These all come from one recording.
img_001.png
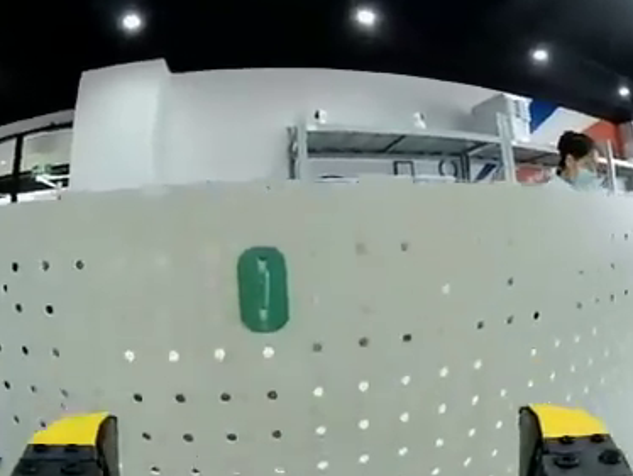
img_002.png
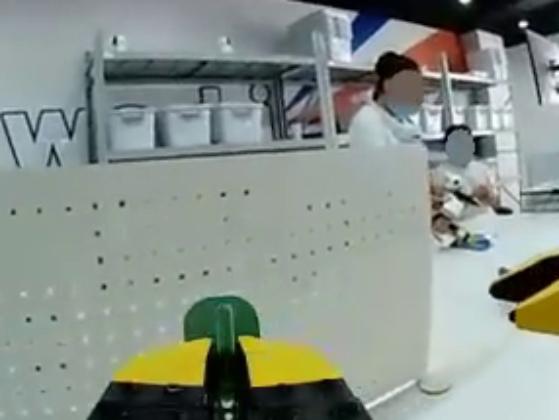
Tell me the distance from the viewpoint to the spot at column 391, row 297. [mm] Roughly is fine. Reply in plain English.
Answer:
The camera is 549mm from the spot at column 391, row 297.
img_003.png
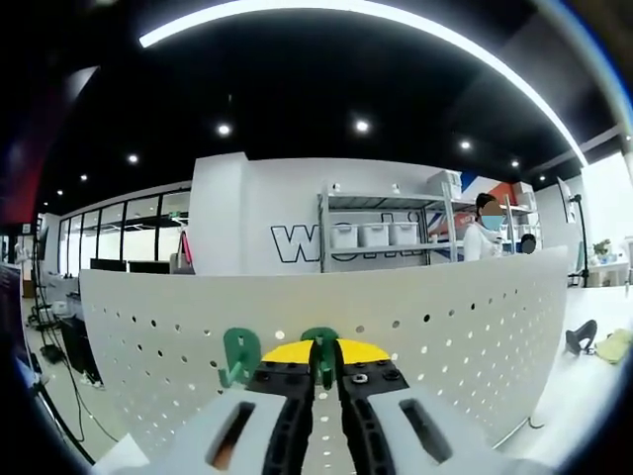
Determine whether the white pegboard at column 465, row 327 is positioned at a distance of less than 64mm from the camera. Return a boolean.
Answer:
false
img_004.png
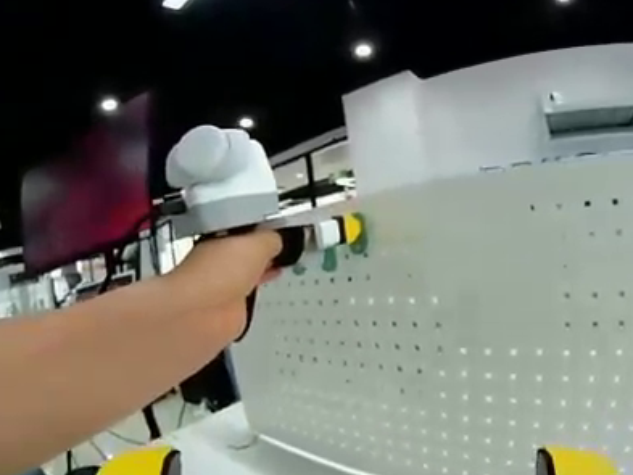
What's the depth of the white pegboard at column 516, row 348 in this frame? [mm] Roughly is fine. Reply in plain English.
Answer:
I'd estimate 258mm.
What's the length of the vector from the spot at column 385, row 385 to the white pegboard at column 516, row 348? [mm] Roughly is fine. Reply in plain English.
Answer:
That's roughly 160mm.
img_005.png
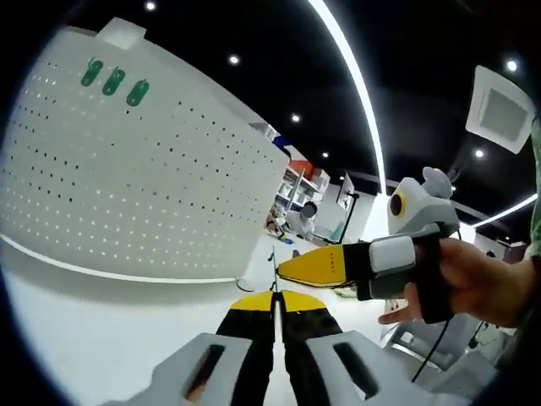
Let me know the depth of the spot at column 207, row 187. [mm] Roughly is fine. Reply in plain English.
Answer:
325mm, roughly.
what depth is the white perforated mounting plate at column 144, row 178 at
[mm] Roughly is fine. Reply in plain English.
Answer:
About 229mm from the camera.
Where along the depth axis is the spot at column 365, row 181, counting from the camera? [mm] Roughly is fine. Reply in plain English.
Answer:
The depth is 5118mm.
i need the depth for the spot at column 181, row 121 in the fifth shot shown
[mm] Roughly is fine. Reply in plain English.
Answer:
About 245mm from the camera.
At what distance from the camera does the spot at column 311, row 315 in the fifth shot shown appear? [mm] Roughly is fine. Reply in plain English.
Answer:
That's 73mm.
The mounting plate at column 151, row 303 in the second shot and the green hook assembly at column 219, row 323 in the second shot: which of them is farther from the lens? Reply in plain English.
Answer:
That's the mounting plate.
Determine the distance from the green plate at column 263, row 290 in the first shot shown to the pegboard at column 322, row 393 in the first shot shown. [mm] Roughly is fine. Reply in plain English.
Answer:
Roughly 67mm in a straight line.
